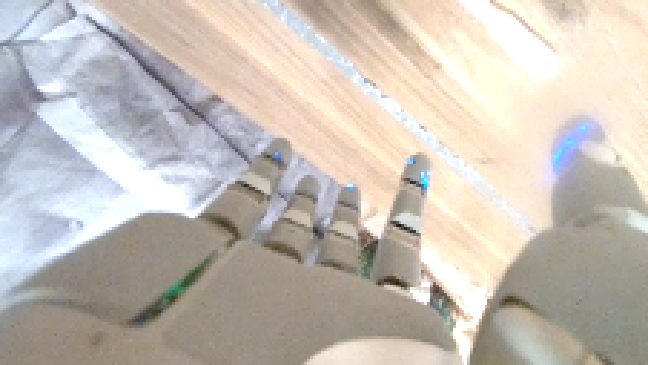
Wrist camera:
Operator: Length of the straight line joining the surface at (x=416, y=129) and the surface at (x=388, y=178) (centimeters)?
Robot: 14.0
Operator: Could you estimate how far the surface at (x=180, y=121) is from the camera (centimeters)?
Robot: 47.9
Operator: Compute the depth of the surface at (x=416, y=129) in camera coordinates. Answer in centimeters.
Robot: 29.7
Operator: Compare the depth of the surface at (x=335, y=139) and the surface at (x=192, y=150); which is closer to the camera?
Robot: surface at (x=335, y=139)
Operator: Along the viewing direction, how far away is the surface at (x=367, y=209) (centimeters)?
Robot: 57.5
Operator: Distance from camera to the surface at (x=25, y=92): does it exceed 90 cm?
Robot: no
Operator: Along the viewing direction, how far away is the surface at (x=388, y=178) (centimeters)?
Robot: 43.2
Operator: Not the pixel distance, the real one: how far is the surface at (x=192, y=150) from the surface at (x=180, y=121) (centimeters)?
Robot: 3.6
